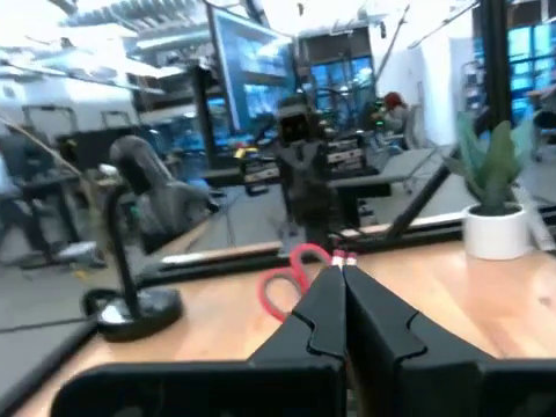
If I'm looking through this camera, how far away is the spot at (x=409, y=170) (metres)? 1.2 m
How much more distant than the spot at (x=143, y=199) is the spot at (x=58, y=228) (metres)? 3.6 m
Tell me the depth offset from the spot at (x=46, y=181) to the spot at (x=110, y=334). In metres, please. -3.3 m
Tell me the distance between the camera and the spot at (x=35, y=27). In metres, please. 4.5 m
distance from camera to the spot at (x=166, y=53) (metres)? 4.8 m
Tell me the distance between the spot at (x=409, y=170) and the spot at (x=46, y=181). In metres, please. 3.9 m
